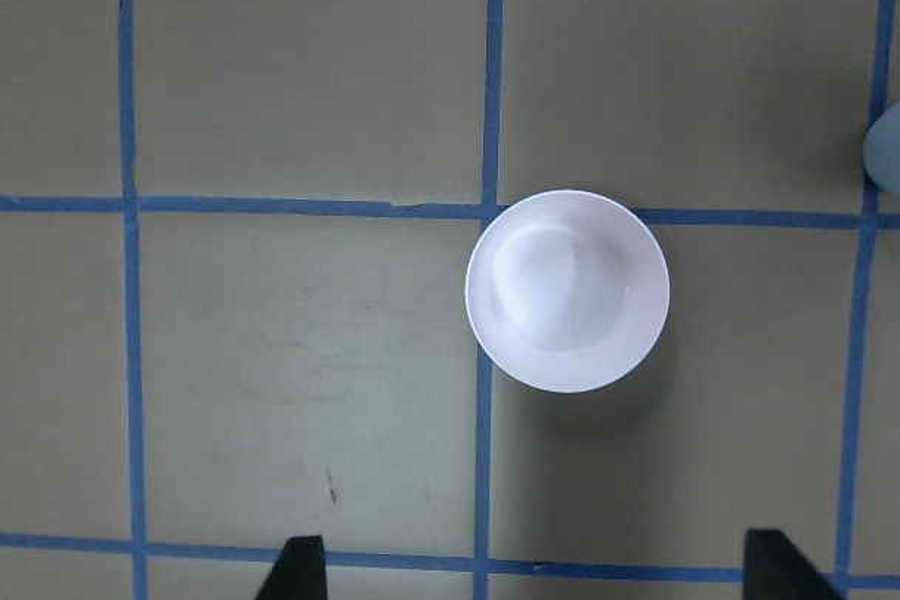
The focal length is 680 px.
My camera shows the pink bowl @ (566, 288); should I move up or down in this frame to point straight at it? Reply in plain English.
Up from the camera's view.
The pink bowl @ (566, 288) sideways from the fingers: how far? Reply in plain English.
Looks like 4.6 cm to the right.
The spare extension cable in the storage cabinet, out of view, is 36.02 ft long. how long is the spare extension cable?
36.02 ft
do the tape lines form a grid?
Yes, the tape lines cross to make a grid.
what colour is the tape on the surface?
blue
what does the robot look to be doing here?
probably positioning to grasp a bowl
